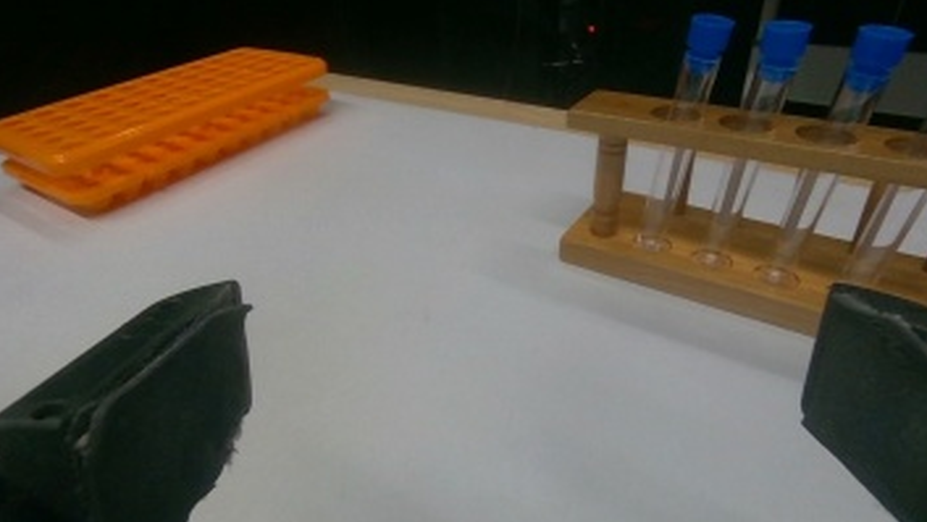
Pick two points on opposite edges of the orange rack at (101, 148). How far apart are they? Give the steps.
Actual span ≈ 23.9 cm
Edges: (13, 176), (312, 87)
Span in the image = √((312 - 13)² + (176 - 87)²) = 312 px
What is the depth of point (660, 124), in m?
0.245
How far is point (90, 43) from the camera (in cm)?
104.3
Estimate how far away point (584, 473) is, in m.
0.205
